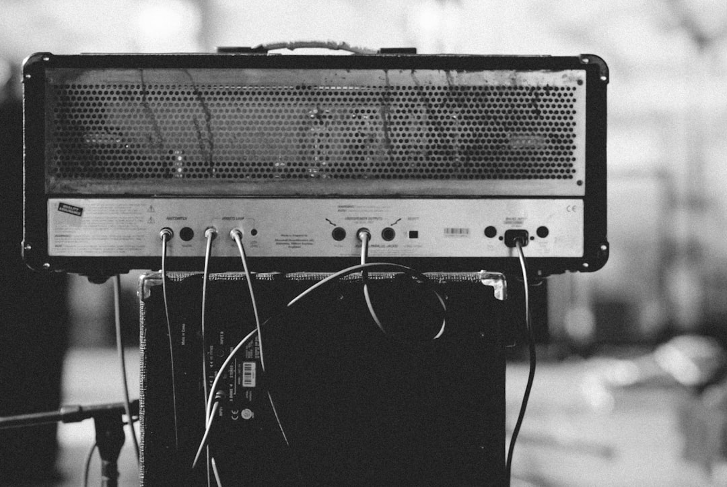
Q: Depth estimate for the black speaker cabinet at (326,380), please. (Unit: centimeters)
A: 124.3 cm.
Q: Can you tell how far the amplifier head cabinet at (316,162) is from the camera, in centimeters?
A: 127.2 cm.
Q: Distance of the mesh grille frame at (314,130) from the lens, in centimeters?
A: 127.1 cm.
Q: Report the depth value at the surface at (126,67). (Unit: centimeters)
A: 125.8 cm.
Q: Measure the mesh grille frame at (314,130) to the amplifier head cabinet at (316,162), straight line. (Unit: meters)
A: 0.042 m.
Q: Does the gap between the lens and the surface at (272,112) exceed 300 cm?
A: No.
